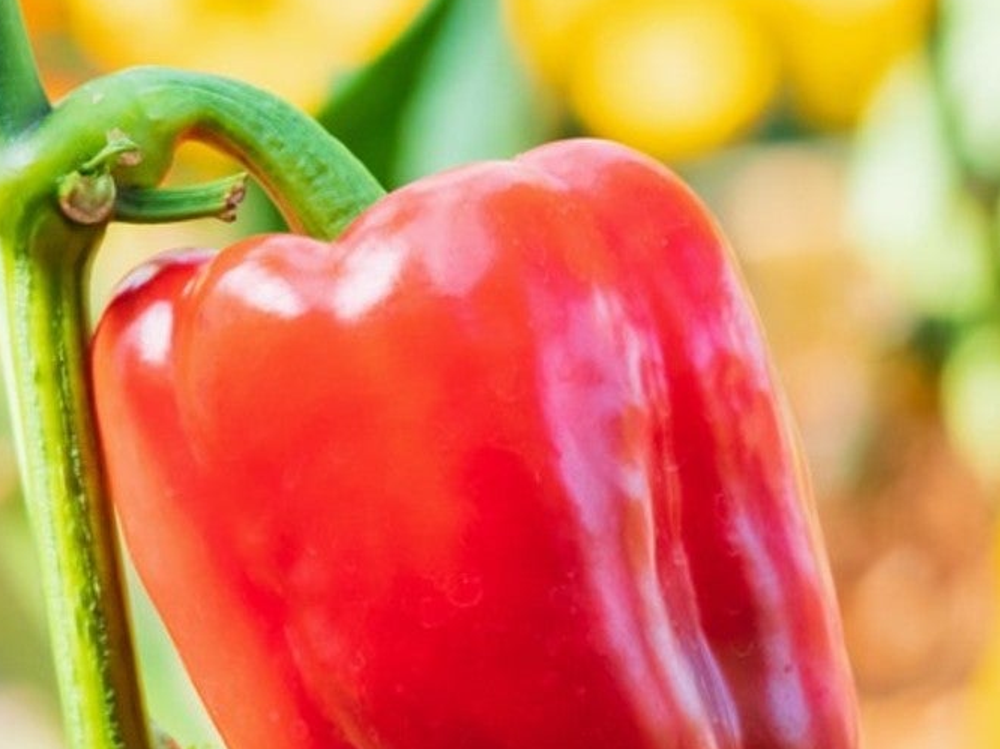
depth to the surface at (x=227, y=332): 41.8 cm
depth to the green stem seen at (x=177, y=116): 39.8 cm
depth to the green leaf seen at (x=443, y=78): 72.6 cm
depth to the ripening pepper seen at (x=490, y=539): 41.9 cm
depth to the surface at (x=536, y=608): 42.1 cm
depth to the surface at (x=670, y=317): 43.4 cm
